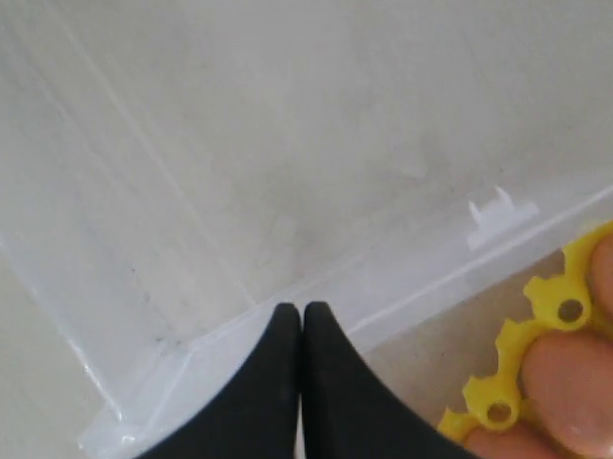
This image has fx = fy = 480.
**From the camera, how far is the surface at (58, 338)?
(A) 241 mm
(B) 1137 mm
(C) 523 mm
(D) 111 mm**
(A) 241 mm

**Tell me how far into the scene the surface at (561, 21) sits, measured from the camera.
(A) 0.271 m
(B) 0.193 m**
(B) 0.193 m

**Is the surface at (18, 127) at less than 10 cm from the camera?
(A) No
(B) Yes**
(A) No

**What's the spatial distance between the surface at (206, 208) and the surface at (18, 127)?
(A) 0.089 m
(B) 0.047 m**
(A) 0.089 m

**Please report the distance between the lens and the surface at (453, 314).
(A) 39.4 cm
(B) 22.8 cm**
(B) 22.8 cm

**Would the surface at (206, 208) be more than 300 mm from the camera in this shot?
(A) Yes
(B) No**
(B) No

